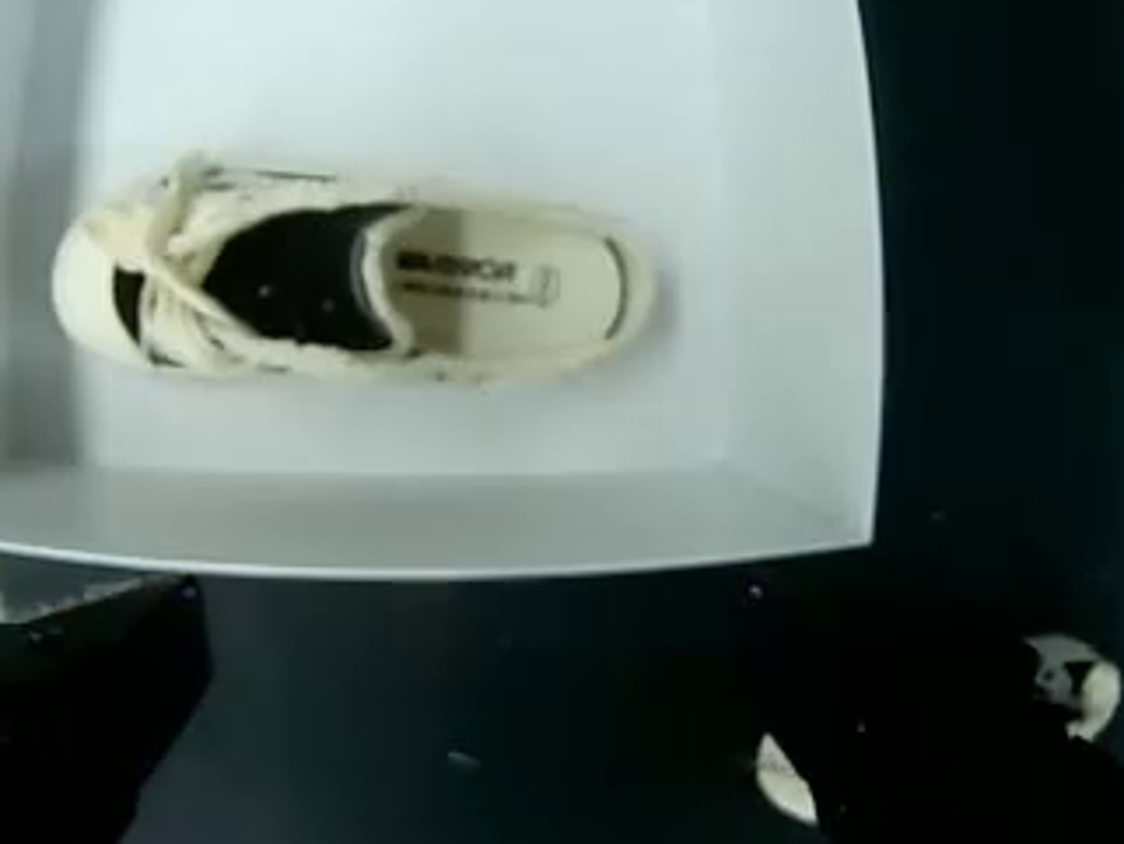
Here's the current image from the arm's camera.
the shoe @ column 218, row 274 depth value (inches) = 11.0
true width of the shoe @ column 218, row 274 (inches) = 2.9
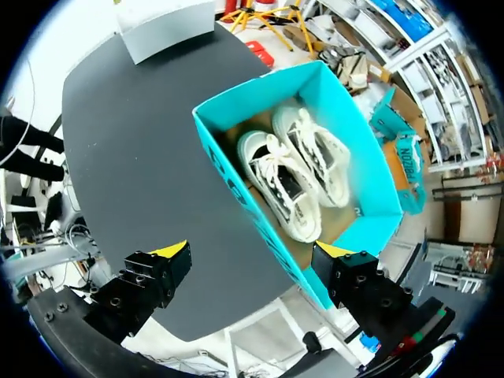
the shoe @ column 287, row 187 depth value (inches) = 11.7
